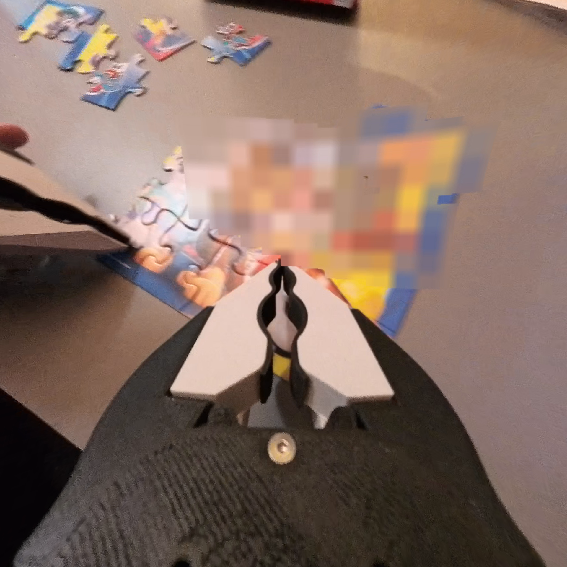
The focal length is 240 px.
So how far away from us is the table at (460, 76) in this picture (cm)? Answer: about 20.8cm
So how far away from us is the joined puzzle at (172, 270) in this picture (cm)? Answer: about 17.4cm
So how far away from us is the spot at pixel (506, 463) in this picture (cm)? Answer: about 12.7cm
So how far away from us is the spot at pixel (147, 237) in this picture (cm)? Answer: about 18.3cm
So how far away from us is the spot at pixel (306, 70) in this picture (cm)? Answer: about 22.4cm
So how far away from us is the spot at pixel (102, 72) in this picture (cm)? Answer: about 24.3cm
